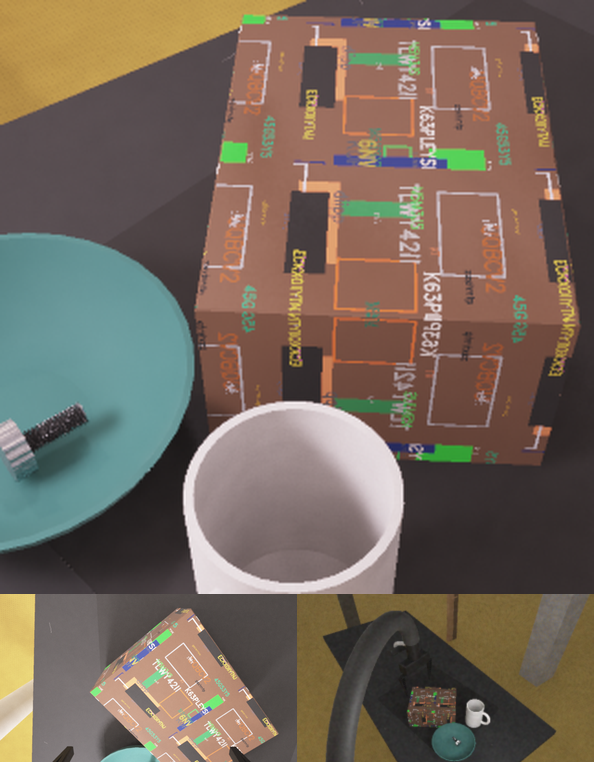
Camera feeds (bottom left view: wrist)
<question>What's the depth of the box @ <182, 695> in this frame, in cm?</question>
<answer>About 22.2 centimeters</answer>
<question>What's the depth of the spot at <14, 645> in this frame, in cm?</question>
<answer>About 98.2 centimeters</answer>
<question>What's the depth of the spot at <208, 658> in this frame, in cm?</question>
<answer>About 20.7 centimeters</answer>
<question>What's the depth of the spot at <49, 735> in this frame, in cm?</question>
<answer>About 34.8 centimeters</answer>
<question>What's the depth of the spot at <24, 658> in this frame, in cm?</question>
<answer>About 100.7 centimeters</answer>
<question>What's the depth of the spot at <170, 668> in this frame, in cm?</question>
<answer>About 21.1 centimeters</answer>
